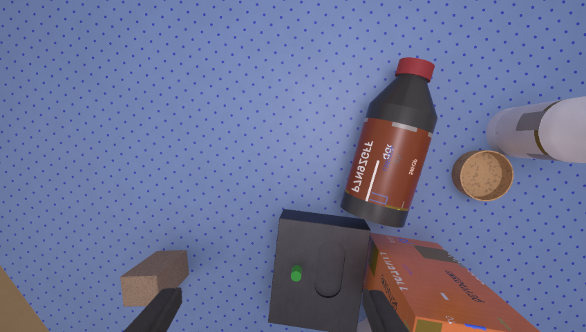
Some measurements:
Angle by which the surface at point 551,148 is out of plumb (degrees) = 0
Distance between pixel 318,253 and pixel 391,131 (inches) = 5
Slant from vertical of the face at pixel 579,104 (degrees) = 23
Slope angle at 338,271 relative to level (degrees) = 1
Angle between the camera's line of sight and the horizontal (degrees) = 83
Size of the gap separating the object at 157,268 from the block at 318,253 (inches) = 4
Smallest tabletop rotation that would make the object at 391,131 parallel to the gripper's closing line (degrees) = 76
